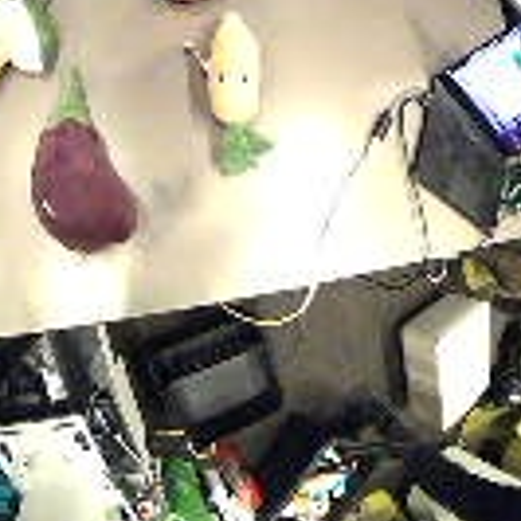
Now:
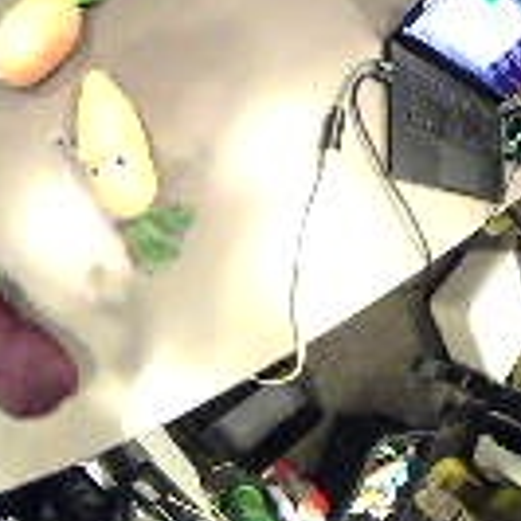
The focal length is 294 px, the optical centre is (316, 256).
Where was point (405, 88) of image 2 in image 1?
[438, 117]
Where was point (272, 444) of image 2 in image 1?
[224, 421]
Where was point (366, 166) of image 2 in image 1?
[397, 162]
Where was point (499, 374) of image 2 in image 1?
[447, 420]
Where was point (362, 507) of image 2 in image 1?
[293, 512]
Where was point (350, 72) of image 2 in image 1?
[402, 90]
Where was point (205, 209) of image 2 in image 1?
[277, 144]
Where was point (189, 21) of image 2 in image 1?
[302, 10]
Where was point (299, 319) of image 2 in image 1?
[321, 259]
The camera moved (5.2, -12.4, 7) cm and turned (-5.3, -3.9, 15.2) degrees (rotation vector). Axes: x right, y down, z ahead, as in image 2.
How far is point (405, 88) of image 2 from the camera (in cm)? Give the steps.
Match in image 1: (438, 117)
Lens distortion: too large to triangulate
Depth by eye ≈ 43.4 cm
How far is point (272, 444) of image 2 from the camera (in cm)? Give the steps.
Match in image 1: (224, 421)
Lens distortion: too large to triangulate
Depth by eye ≈ 99.0 cm
